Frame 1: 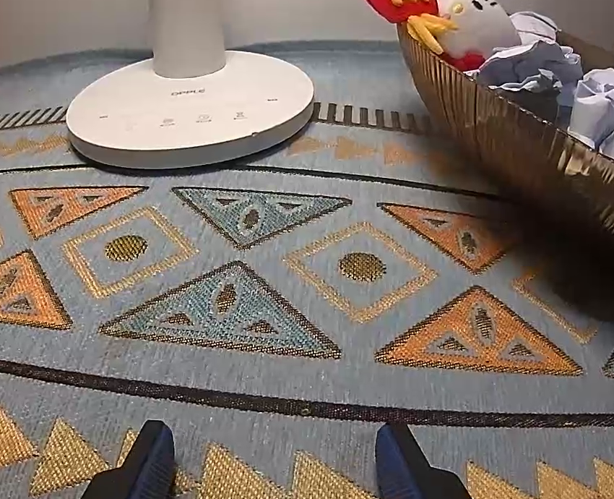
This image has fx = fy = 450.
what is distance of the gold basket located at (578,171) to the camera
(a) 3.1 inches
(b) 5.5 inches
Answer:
b
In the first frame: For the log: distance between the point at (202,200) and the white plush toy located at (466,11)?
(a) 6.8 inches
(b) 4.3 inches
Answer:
a
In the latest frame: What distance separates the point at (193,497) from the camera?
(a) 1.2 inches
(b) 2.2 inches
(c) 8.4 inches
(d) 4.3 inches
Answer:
d
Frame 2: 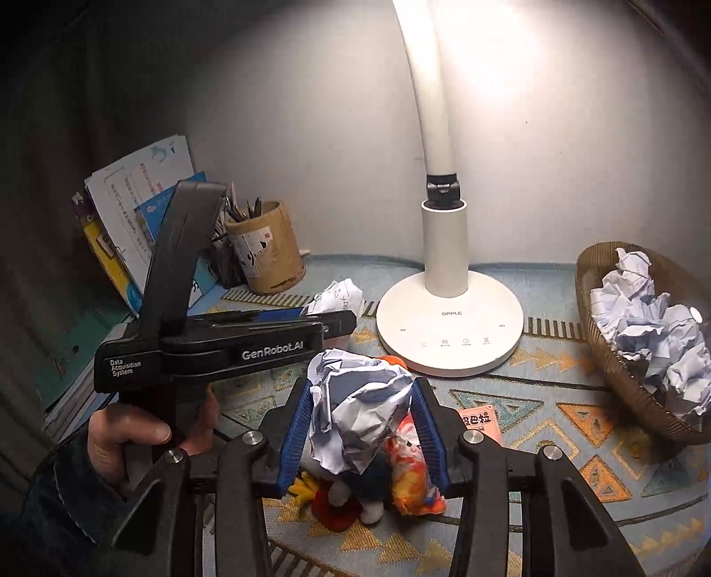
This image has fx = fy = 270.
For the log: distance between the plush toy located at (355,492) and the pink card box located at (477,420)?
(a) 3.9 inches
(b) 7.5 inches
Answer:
a
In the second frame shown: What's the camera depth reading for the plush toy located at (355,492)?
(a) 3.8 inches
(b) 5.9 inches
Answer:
b
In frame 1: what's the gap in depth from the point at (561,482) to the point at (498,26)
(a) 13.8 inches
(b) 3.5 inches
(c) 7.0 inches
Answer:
b
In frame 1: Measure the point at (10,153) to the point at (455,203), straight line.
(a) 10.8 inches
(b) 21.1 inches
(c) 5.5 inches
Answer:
a
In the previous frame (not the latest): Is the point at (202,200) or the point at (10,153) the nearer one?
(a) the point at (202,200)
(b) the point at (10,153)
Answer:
a
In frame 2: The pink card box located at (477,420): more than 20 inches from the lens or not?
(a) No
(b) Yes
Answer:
a
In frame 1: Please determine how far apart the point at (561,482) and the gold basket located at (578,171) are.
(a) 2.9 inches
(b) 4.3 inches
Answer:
b
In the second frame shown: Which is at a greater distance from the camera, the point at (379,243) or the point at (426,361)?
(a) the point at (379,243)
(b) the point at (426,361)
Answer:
a
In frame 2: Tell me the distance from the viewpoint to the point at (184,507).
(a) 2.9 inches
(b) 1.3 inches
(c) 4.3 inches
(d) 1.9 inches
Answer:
d
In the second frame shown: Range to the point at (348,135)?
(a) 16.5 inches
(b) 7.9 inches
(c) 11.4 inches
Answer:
c
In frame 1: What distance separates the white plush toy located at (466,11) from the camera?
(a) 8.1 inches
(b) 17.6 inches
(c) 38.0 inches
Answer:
a
